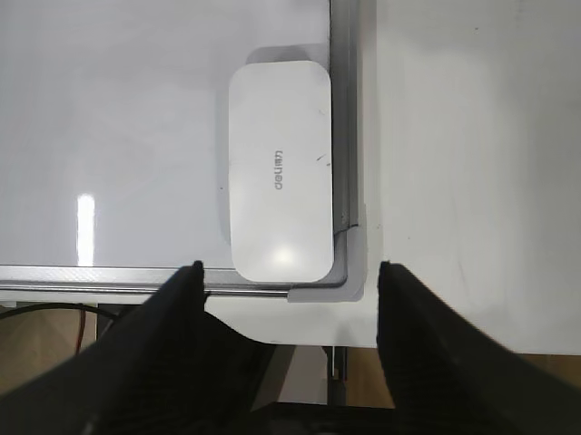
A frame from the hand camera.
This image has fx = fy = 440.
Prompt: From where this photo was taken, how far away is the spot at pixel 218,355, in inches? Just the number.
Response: 12.2

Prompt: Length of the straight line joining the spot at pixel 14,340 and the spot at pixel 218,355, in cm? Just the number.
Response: 115.1

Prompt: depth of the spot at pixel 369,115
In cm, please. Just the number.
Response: 29.2

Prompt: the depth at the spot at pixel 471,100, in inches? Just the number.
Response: 11.2

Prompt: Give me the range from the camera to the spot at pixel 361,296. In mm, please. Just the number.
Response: 281

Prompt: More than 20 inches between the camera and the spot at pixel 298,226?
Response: no

